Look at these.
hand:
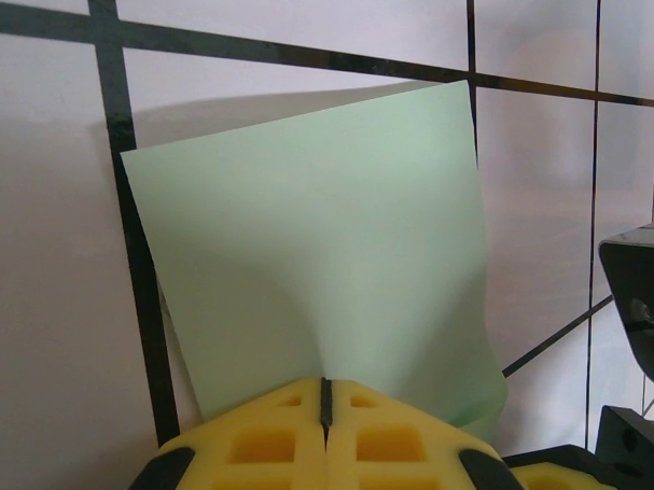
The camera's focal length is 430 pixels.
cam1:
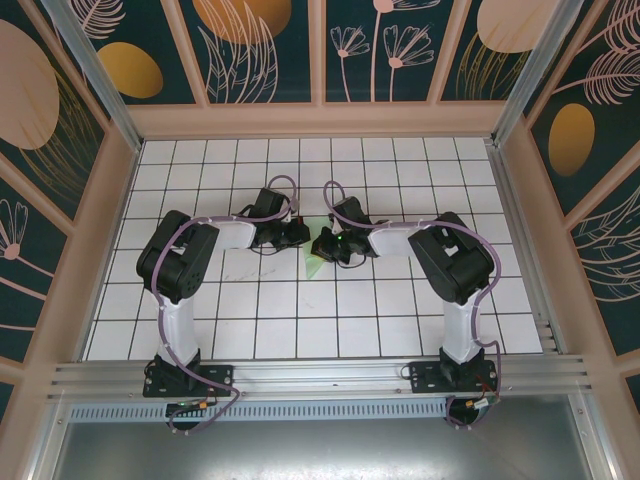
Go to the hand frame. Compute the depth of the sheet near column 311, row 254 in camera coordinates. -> The camera is separated from the sheet near column 311, row 254 by 0.092 m.
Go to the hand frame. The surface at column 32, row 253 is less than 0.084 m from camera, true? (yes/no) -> Yes.
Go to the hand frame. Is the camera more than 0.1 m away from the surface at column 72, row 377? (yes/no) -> No.
